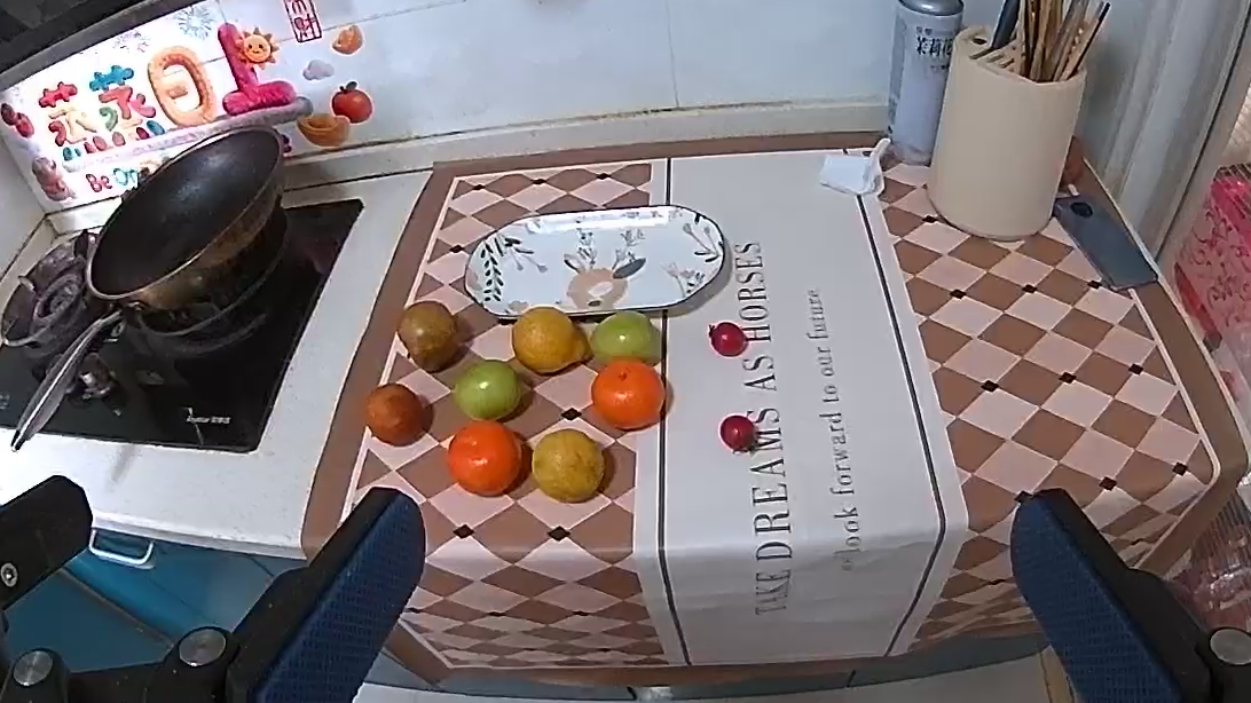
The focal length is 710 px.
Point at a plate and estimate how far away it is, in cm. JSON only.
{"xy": [642, 254], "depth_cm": 76.3}
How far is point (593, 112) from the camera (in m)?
0.899
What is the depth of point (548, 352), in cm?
62.8
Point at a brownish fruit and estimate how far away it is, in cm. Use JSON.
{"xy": [393, 410], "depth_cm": 58.2}
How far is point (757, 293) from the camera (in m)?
0.723
